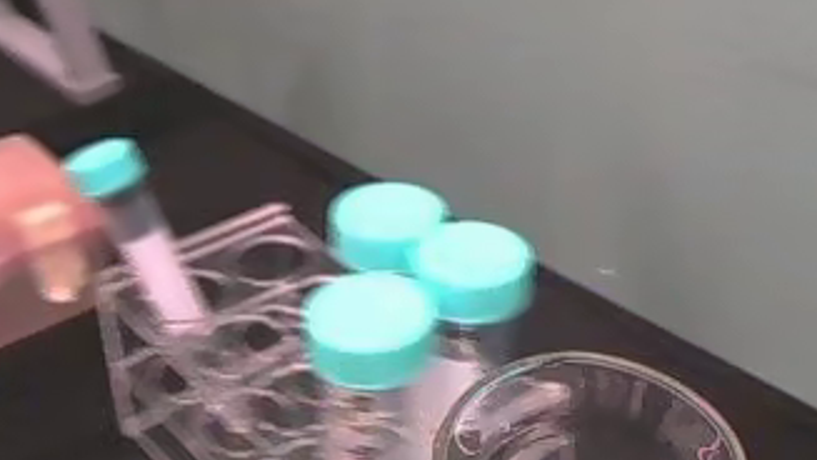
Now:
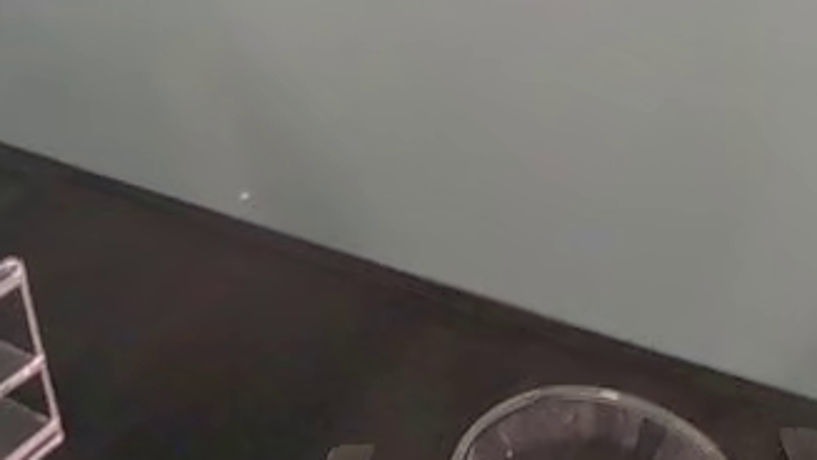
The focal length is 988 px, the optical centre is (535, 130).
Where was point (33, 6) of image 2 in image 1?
[449, 68]
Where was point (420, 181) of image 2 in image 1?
[802, 294]
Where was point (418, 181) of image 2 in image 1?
[799, 294]
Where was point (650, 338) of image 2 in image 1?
out of view
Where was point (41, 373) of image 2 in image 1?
out of view
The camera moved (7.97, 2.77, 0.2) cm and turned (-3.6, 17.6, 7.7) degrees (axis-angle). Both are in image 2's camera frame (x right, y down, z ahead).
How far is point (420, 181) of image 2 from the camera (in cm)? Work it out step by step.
Match in image 1: (802, 294)
Lens distortion: small
Corrected for the turn = (802, 294) rotated by (3.6, -17.6, -7.7) degrees = (507, 210)
Parallax in x = 507 - 420 = 87 px
Pixels from centre = 507 - 535 = -28 px
Depth = (focal length × move right - pixels from centre × move ahead) / parallax = (988 × 7.97 - (-28) × 0.2) / 87 = (7874.36 - (-5.6)) / 87 = 7879.96 / 87 = 90.6 cm
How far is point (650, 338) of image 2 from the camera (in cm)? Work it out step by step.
Match in image 1: out of view, so can't triangulate
Depth ≈ 89.1 cm
